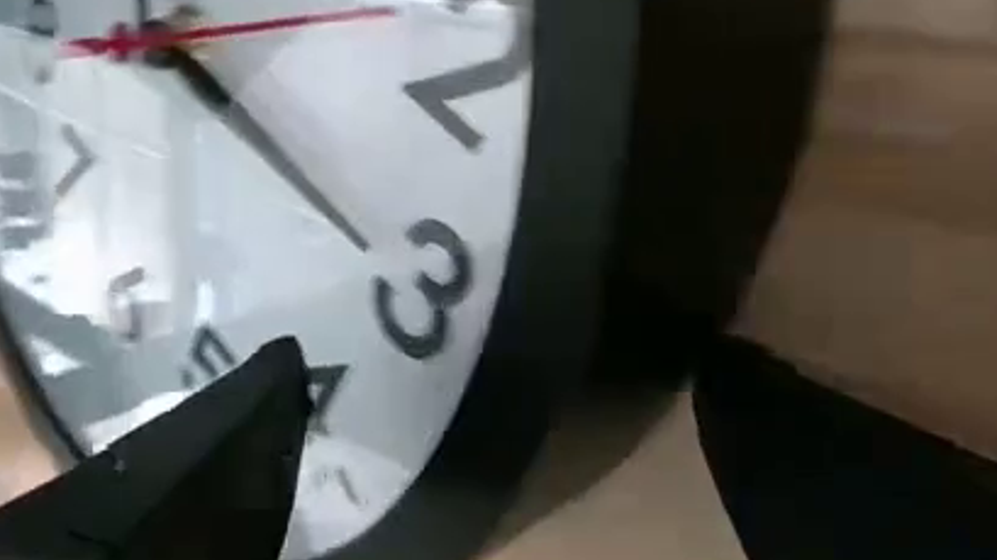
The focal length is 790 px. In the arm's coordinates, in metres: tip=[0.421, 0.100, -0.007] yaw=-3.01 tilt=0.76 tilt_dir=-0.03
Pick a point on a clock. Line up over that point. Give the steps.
Clock: at (279, 47)
Spot straight below the gripper: (515, 377)
Error right in the picture ≈ -0.046 m
Error up in the picture ≈ 0.044 m
Picture right, in the arm's axes = (cos(yaw), sin(yaw)) = (cos(-3.01), sin(-3.01)) = (-0.991, -0.131)
Picture up, in the arm's axes = (-sin(yaw), cos(yaw)) = (0.131, -0.991)
Move = error right · picture right + error up · picture up = -0.046 · (-0.991, -0.131) + 0.044 · (0.131, -0.991) = (0.051, -0.038) m
Goal = tip + move = (0.421, 0.100) + (0.051, -0.038) = (0.472, 0.062) m
Distance to move = √(0.051² + (-0.038)²) = 0.064 m
Lined up already (within 0.02 m)? 0.064 ≥ 0.02, so no
